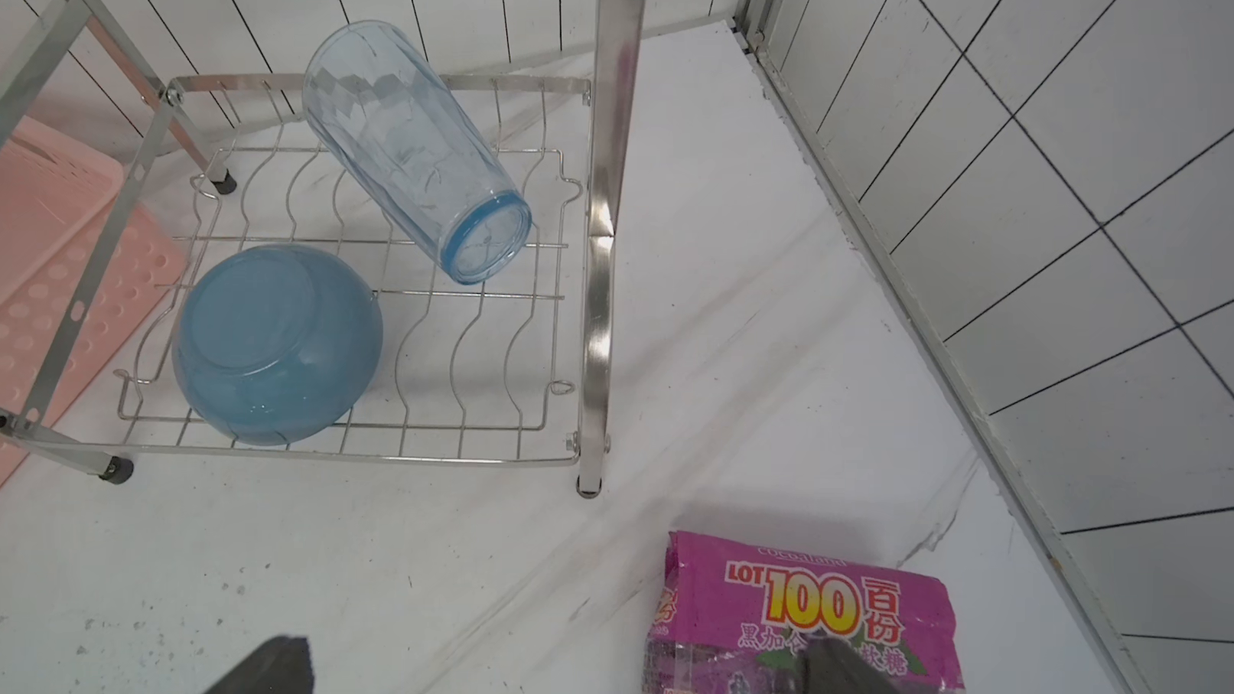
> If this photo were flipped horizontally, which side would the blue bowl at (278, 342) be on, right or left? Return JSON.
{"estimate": "right"}
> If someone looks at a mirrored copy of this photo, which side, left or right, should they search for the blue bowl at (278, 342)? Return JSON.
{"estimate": "right"}
